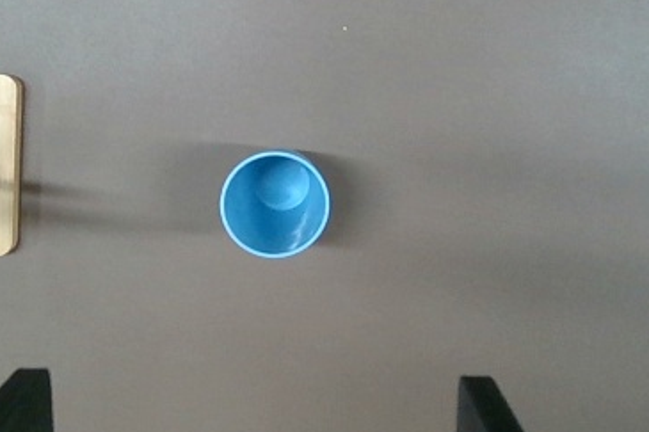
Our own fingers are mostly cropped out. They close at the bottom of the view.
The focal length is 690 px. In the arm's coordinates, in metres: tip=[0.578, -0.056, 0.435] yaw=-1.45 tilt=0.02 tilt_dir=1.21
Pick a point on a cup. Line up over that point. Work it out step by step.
Cup: pixel (276, 194)
Spot straight below the gripper: (298, 186)
Error right in the image ≈ -0.019 m
Error up in the image ≈ -0.007 m
Image right, in the arm's axes = (cos(yaw), sin(yaw)) = (cos(-1.45), sin(-1.45)) = (0.121, -0.993)
Image up, in the arm's axes = (-sin(yaw), cos(yaw)) = (0.993, 0.121)
Move = error right × image right + error up × image up = -0.019 × (0.121, -0.993) + (-0.007) × (0.993, 0.121) = (-0.009, 0.018) m
Target = tip + move = (0.578, -0.056) + (-0.009, 0.018) = (0.569, -0.038) m
Length of the move = √((-0.009)² + 0.018²) = 0.02012 m
Lined up before the move (within 0.02 m)? 0.02012 ≥ 0.02, so no
